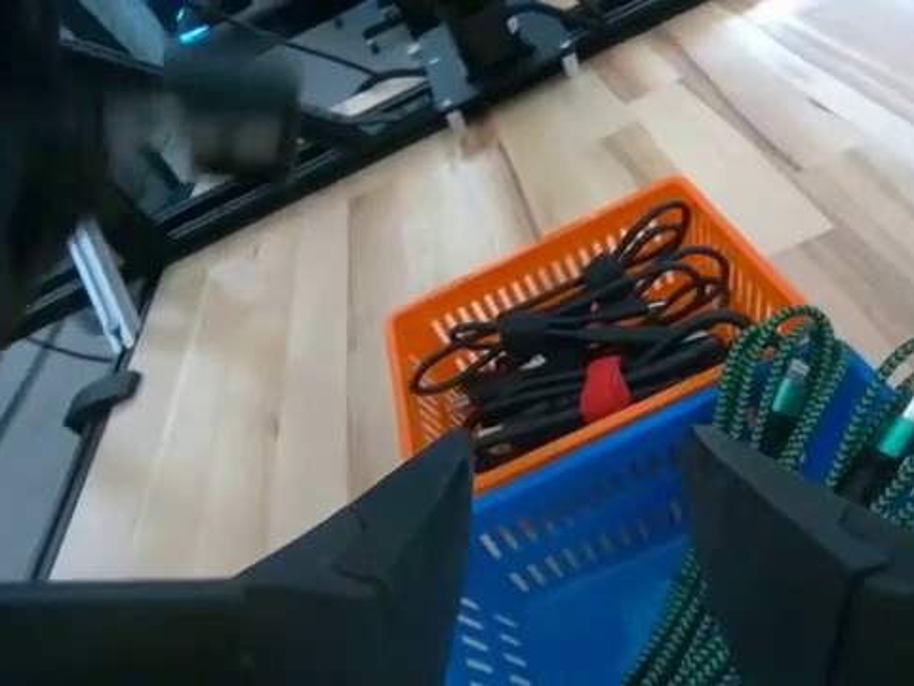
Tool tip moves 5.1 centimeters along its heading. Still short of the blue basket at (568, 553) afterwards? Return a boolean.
True
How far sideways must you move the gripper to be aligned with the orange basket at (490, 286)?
2.7 centimeters to the left.
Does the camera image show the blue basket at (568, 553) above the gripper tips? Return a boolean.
False.
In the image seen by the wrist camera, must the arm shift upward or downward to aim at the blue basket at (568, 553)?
Down.
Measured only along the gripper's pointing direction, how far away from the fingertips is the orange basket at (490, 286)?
18.6 centimeters.
